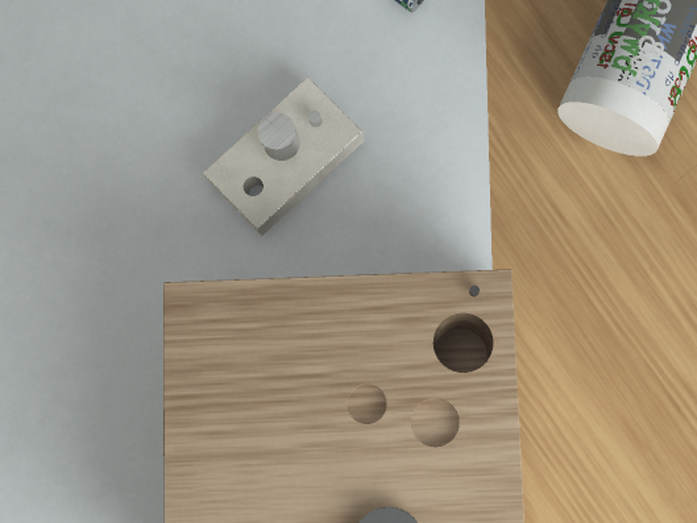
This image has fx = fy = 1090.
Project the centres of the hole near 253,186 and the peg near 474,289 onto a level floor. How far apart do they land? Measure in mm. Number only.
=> 134
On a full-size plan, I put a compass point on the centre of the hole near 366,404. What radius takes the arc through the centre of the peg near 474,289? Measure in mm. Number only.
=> 74
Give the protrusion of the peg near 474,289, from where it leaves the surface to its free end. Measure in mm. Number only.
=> 6
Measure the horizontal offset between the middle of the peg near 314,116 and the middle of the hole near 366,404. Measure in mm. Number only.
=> 160
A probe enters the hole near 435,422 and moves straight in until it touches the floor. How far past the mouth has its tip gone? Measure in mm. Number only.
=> 4
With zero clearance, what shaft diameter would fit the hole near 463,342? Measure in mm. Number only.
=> 29
